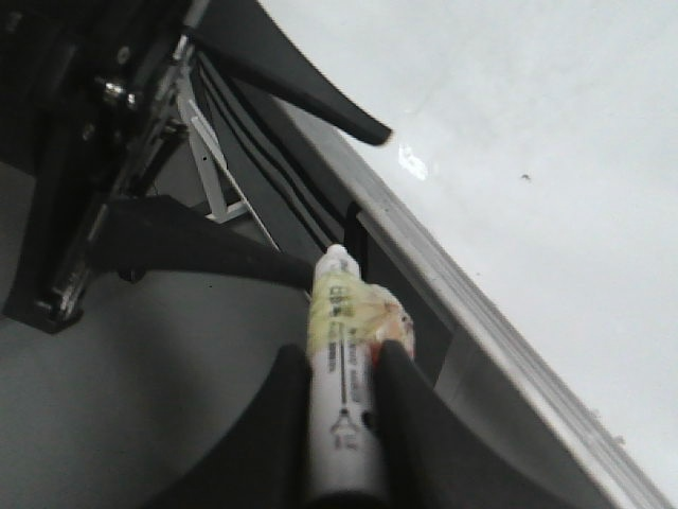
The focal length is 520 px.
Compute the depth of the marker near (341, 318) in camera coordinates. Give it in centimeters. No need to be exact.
Around 12 centimeters
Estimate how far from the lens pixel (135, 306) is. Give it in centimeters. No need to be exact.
Around 130 centimeters
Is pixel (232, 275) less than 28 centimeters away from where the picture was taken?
Yes
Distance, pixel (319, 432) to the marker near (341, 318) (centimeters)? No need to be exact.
Around 3 centimeters
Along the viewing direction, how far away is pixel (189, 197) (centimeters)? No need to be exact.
Around 126 centimeters
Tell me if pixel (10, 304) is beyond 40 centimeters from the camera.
No
